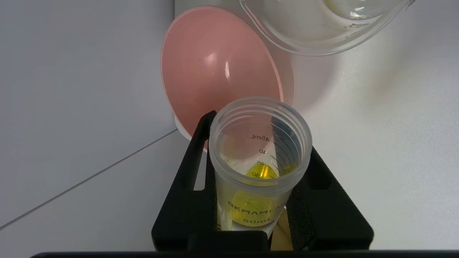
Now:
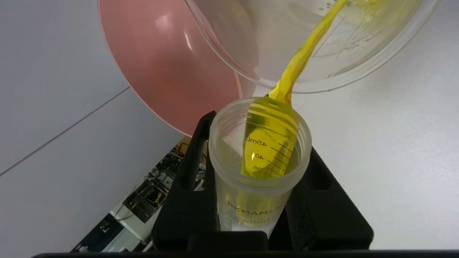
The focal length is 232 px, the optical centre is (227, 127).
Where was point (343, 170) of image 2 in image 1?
[390, 199]
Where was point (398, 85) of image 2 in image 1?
[428, 91]
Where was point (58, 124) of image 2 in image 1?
[104, 160]
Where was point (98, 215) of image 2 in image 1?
out of view
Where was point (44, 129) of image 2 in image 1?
[92, 162]
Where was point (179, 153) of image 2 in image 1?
hidden
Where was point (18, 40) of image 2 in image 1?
[95, 79]
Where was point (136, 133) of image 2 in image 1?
[166, 184]
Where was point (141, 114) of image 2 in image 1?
[174, 165]
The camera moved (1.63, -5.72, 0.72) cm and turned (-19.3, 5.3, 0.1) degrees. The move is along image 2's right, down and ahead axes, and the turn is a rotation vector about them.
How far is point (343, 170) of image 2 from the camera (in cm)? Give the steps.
In image 1: (390, 199)
Lens distortion: small
Corrected for the turn = (390, 199) rotated by (19.3, -5.3, -0.1) degrees = (354, 117)
Disparity in y = 117 − 170 = -53 px
Pixels from centre = 117 − 127 = -10 px
Depth = (focal length × move down − pixels from centre × move ahead) ÷ disparity = (232 × (-5.72) − (-10) × 0.72) ÷ (-53) = (-1327.04 − (-7.2)) ÷ (-53) = -1319.84 ÷ (-53) = 24.9 cm
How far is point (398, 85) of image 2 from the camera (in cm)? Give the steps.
In image 1: (428, 91)
Lens distortion: small
Corrected for the turn = (428, 91) rotated by (19.3, -5.3, -0.1) degrees = (413, 9)
Disparity in y = 9 − 85 = -76 px
Pixels from centre = 9 − 127 = -118 px
Depth = (focal length × move down − pixels from centre × move ahead) ÷ disparity = (232 × (-5.72) − (-118) × 0.72) ÷ (-76) = (-1327.04 − (-84.96)) ÷ (-76) = -1242.08 ÷ (-76) = 16.3 cm
